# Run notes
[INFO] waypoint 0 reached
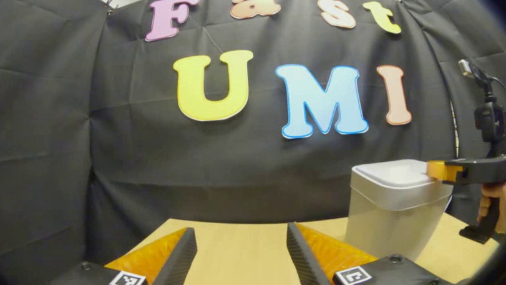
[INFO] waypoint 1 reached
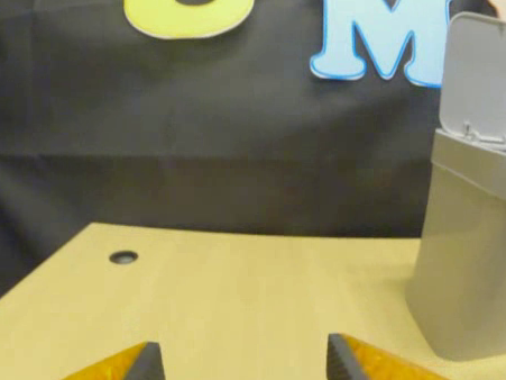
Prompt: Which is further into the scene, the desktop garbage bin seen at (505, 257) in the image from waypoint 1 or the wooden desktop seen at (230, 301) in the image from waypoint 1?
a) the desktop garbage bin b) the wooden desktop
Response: b

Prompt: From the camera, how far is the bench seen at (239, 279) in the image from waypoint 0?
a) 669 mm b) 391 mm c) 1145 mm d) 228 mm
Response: b

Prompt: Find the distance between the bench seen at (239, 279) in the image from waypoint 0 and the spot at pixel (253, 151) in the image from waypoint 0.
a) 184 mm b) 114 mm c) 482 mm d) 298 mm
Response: c

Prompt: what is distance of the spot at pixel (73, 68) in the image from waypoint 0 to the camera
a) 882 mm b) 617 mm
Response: b

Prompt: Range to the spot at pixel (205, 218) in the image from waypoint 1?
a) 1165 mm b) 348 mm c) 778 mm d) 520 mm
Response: c

